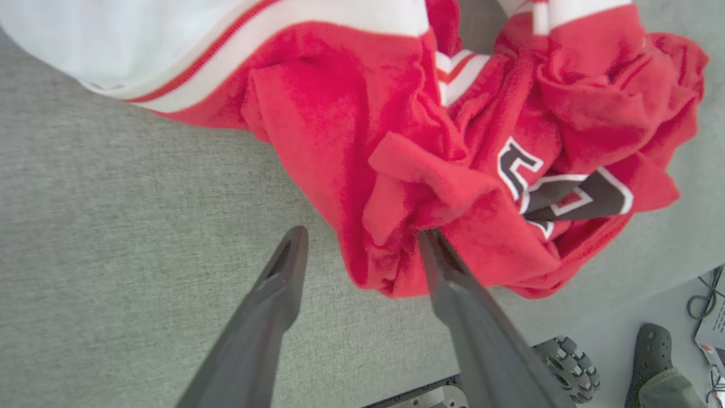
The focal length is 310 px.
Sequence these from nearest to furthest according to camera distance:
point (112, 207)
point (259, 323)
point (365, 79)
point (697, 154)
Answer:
point (259, 323) < point (365, 79) < point (112, 207) < point (697, 154)

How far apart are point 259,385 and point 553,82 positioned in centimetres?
12.7

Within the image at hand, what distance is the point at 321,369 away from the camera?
0.16 metres

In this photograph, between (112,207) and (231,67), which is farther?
(112,207)

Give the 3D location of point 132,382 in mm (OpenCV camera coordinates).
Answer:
(-100, 78, 133)

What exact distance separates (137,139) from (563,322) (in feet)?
0.87

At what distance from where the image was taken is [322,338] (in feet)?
0.51

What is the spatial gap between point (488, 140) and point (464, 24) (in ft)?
0.25

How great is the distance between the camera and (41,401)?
122 mm

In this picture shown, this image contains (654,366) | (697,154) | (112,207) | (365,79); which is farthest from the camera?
(654,366)

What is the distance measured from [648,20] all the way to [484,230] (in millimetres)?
217

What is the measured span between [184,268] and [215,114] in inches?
2.59

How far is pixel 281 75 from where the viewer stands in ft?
0.31

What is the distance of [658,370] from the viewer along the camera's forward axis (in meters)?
0.77

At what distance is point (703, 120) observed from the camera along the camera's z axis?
22.0 centimetres

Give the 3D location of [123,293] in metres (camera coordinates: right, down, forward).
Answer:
(-0.097, 0.036, 0.124)

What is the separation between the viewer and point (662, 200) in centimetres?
14.3

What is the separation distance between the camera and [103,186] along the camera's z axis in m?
0.11

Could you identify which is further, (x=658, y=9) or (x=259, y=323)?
(x=658, y=9)

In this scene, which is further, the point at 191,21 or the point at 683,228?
the point at 683,228

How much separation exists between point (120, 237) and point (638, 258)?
0.32 metres

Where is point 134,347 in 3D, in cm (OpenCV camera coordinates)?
(-9.6, 6.1, 13.0)

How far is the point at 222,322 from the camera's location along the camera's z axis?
13.9 centimetres
